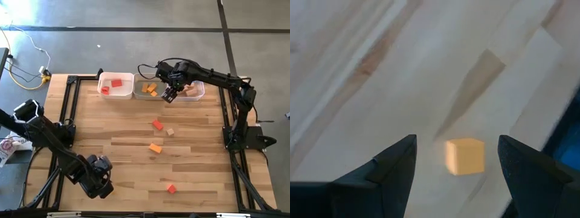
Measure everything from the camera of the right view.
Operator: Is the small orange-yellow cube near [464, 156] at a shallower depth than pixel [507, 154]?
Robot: no
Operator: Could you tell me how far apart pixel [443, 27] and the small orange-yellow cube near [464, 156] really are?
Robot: 5.2 inches
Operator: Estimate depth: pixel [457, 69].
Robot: 8.2 inches
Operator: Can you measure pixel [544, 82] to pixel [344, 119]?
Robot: 8.9 inches
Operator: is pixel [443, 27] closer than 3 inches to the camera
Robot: no
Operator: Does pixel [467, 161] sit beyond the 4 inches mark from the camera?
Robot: yes
